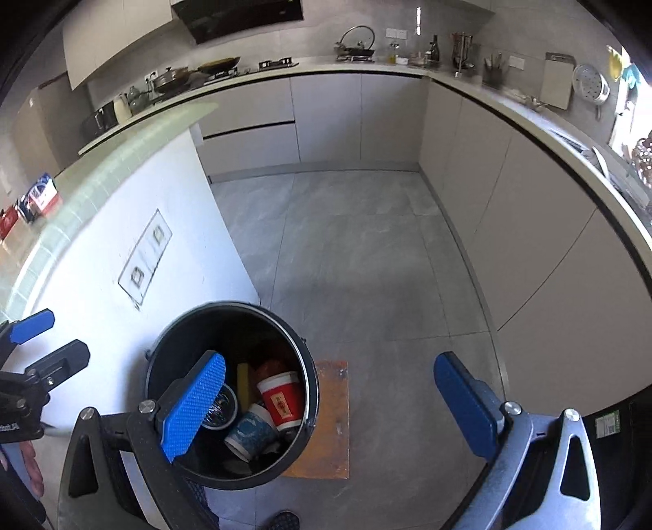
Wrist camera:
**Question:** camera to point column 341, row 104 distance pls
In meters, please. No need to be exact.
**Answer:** Around 1.28 meters.

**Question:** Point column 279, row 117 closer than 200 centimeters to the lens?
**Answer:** yes

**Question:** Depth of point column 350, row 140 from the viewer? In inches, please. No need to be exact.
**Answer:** Roughly 59 inches.

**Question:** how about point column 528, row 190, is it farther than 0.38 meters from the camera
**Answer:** yes

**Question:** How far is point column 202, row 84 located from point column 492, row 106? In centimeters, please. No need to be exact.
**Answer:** Around 175 centimeters.

